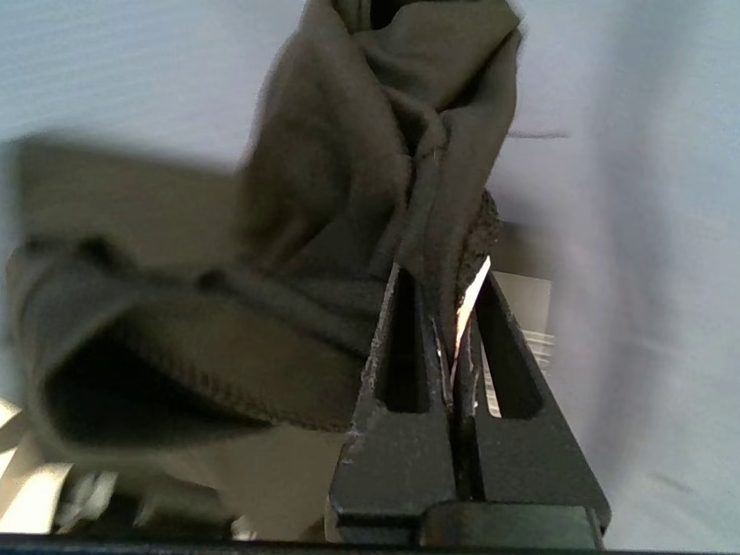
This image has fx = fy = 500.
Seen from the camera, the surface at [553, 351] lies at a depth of 295 millimeters.
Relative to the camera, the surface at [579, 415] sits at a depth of 296 millimeters.
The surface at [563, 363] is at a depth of 294 millimeters.
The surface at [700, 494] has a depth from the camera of 294 millimeters.
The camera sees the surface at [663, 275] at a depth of 295 millimeters.
